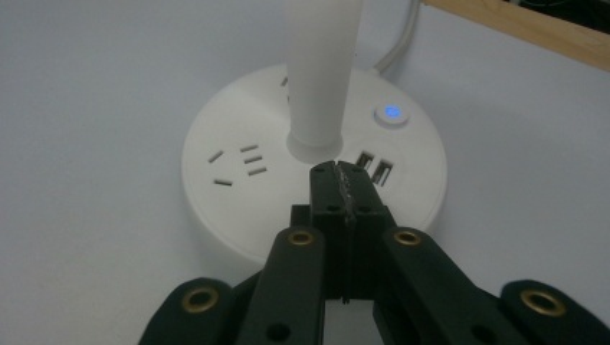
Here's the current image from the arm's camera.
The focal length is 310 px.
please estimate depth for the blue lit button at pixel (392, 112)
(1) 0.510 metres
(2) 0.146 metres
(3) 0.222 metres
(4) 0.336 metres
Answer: (2) 0.146 metres
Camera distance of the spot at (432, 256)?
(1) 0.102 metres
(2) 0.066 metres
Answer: (2) 0.066 metres
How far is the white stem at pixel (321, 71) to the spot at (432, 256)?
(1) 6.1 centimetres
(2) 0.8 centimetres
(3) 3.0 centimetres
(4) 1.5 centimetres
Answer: (1) 6.1 centimetres
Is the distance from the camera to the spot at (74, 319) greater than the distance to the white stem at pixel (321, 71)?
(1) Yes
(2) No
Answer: (1) Yes
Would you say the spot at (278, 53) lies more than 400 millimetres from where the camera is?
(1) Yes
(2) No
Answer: (2) No
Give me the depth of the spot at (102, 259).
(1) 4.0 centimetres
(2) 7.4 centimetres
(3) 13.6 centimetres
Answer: (3) 13.6 centimetres
